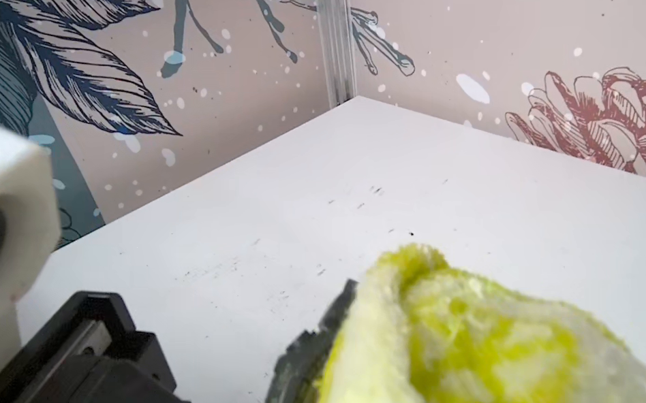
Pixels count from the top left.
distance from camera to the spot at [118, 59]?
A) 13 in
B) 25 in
B
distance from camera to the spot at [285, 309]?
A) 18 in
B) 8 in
A
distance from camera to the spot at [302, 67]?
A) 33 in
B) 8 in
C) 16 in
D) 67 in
A
